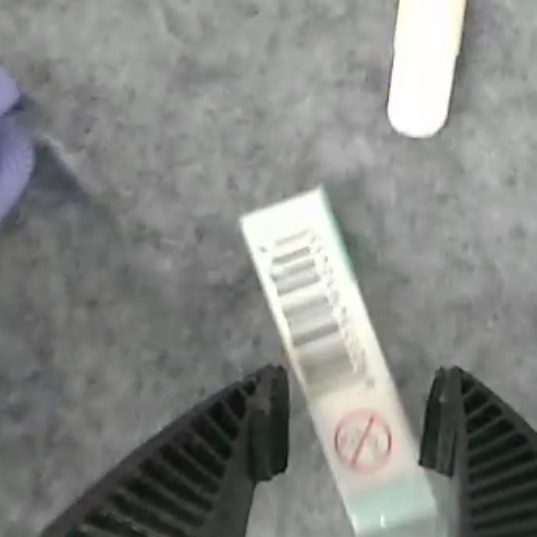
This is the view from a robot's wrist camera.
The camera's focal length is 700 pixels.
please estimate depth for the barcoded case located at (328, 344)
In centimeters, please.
12.2
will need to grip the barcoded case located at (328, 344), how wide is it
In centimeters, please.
1.6
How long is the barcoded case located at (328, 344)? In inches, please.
2.3
